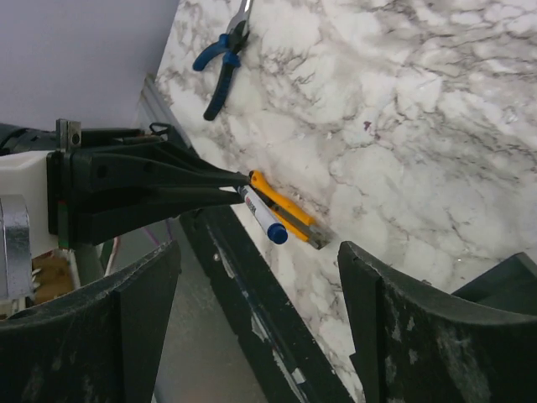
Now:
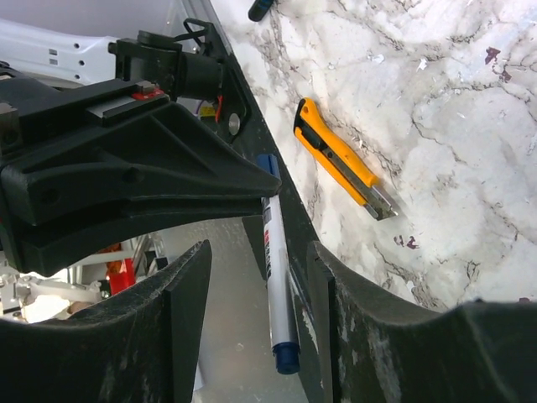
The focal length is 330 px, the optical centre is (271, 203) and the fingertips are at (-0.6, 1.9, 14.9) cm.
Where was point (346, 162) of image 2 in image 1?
[289, 211]
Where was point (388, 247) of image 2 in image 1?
[330, 271]
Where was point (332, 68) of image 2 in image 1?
[271, 146]
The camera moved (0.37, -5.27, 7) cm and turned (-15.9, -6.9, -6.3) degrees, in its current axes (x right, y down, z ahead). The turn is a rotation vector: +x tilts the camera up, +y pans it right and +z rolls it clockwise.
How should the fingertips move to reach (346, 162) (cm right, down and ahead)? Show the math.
In image 1: (289, 211)
Lens distortion: small
Without the rotation = (289, 211) rotated by (15.9, 6.9, 6.3) degrees = (335, 121)
Shift in y = 121 − 162 = -41 px
Pixels from centre = 121 − 203 = -82 px
Depth = (focal length × move down − pixels from centre × move ahead) ÷ shift = (330 × (-5.27) − (-82) × 7) ÷ (-41) = (-1739.1 − (-574)) ÷ (-41) = -1165.1 ÷ (-41) = 28.4 cm
Right of the camera = (x − centre x) × depth ÷ focal length = (346 − 271) × 28.4 ÷ 330 = 6.5 cm
Down from the camera = (y − centre y) × depth ÷ focal length = (162 − 203) × 28.4 ÷ 330 = -3.5 cm
From the fingertips = (right, down, depth) − fingertips = (6.5, -3.5, 28.4) − (-0.6, 1.9, 14.9) = (7.1, -5.4, 13.5) cm
Would closing now pinch that exact spot? no
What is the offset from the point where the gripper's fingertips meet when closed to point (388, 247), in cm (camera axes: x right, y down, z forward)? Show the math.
In image 1: (330, 271)
Lens distortion: small
Without the rotation = (330, 271) rotated by (15.9, 6.9, 6.3) degrees = (368, 187)
Shift in y = 187 − 247 = -60 px
Pixels from centre = 187 − 203 = -16 px
Depth = (focal length × move down − pixels from centre × move ahead) ÷ shift = (330 × (-5.27) − (-16) × 7) ÷ (-60) = (-1739.1 − (-112)) ÷ (-60) = -1627.1 ÷ (-60) = 27.1 cm
Right of the camera = (x − centre x) × depth ÷ focal length = (388 − 271) × 27.1 ÷ 330 = 9.6 cm
Down from the camera = (y − centre y) × depth ÷ focal length = (247 − 203) × 27.1 ÷ 330 = 3.6 cm
From the fingertips = (right, down, depth) − fingertips = (9.6, 3.6, 27.1) − (-0.6, 1.9, 14.9) = (10.2, 1.7, 12.2) cm
Would closing now pinch that exact spot? no
